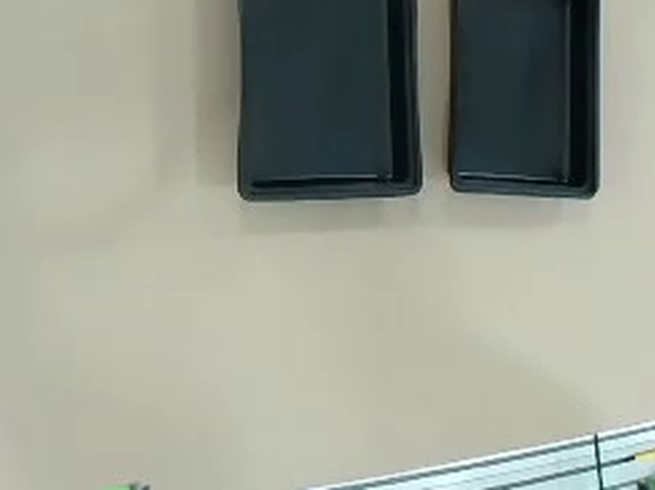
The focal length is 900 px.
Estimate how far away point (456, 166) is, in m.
0.687
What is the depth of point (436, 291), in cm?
70.6
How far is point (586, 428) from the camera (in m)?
0.772
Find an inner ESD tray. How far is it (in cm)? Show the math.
Location: (326, 1)
Edge pixels: (244, 66), (414, 64)
Size in pixels = √((414 − 244)² + (66 − 64)²) = 170 px
True size ≈ 12.7 cm
Distance = focal length × true size / size in pixels = 900 × 12.7 / 170 = 67.2 cm
